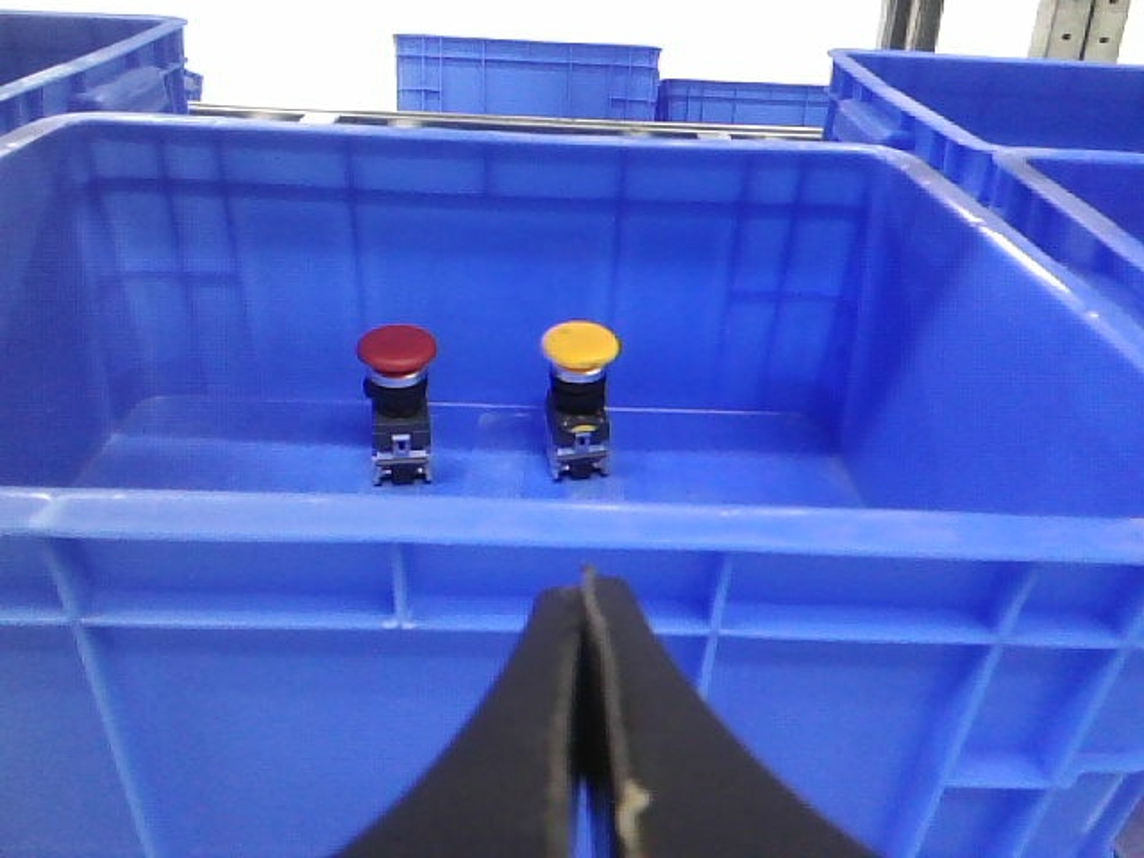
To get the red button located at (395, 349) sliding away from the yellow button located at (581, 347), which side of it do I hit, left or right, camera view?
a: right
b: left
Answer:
a
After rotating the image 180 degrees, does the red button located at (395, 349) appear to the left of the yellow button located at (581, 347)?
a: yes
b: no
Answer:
b
